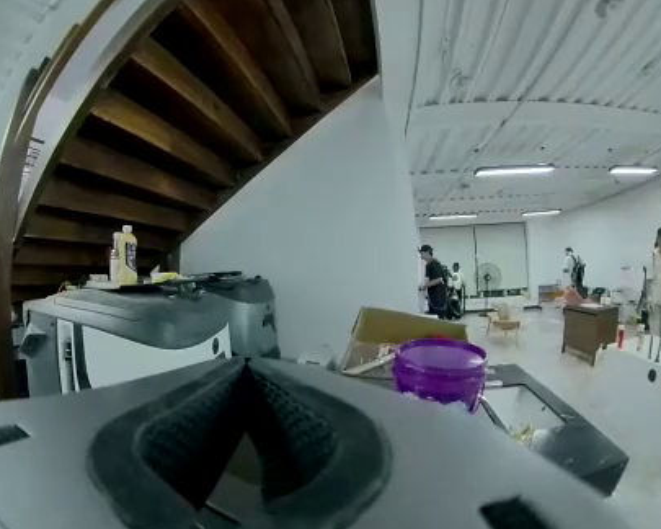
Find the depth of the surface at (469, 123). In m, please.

It's roughly 2.31 m from the lens.

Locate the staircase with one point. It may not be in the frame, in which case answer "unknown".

(208, 75)

